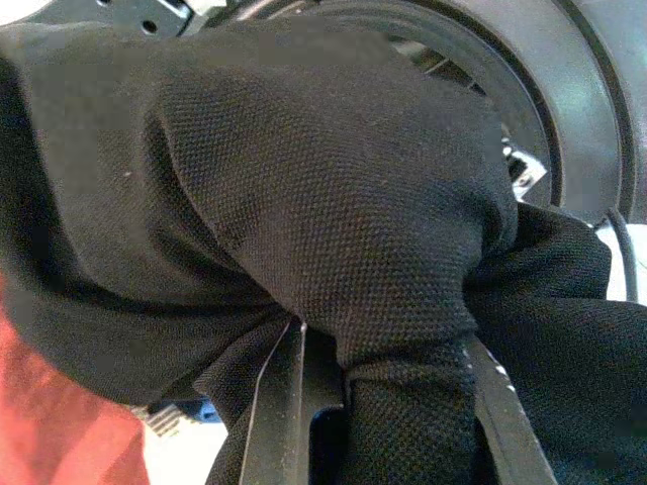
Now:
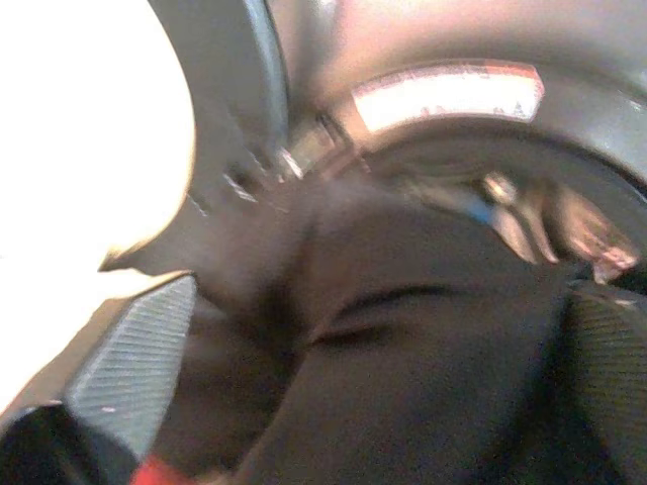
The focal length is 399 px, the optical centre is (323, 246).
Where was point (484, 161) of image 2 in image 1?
[412, 39]
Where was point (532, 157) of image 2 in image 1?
[455, 46]
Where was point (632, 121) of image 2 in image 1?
[543, 30]
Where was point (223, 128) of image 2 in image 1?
out of view
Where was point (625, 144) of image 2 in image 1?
[531, 52]
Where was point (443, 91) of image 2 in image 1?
out of view
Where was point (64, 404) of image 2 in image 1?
on the gripper
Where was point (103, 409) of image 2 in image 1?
on the gripper
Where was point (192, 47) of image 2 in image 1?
out of view
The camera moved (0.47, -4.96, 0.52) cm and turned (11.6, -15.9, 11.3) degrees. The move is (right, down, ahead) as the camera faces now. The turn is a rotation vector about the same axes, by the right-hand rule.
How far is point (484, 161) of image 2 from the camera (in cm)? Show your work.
In image 1: (412, 39)
Lens distortion: small
With the camera's turn undone = (412, 39) rotated by (-11.6, 15.9, -11.3) degrees = (488, 96)
Parallax in y = 96 - 161 = -65 px
Pixels from centre = 96 - 246 = -150 px
Depth = (focal length * move down - pixels from centre * move ahead) / parallax = (399 * (-4.96) - (-150) * 0.52) / (-65) = (-1979.04 - (-78)) / (-65) = -1901.04 / (-65) = 29.2 cm
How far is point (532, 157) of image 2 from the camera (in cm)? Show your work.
In image 1: (455, 46)
Lens distortion: small
With the camera's turn undone = (455, 46) rotated by (-11.6, 15.9, -11.3) degrees = (536, 88)
Parallax in y = 88 - 157 = -69 px
Pixels from centre = 88 - 246 = -158 px
Depth = (focal length * move down - pixels from centre * move ahead) / parallax = (399 * (-4.96) - (-158) * 0.52) / (-69) = (-1979.04 - (-82.16)) / (-69) = -1896.88 / (-69) = 27.5 cm
